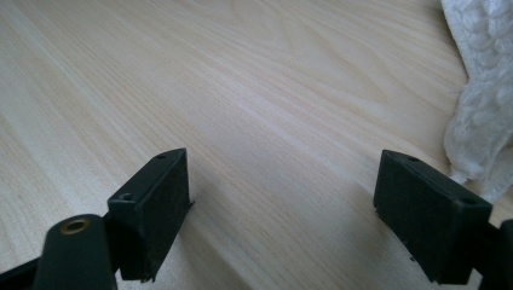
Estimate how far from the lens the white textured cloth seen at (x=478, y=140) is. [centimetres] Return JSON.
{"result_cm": 9.2}
